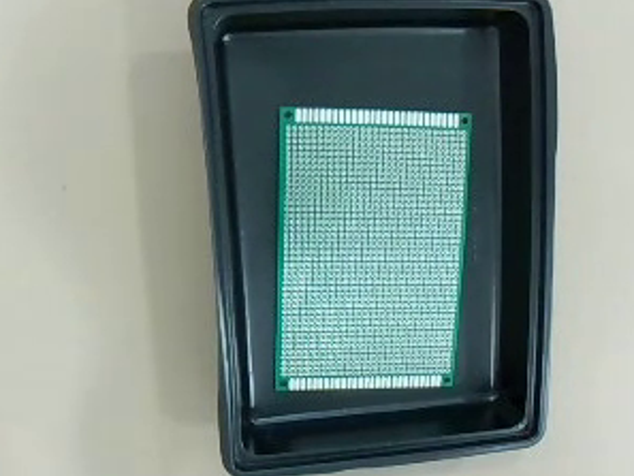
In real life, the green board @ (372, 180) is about 12 centimetres long.
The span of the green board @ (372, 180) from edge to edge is 8 centimetres.
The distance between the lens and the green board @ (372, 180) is 31 centimetres.
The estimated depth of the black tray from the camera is 29 centimetres.
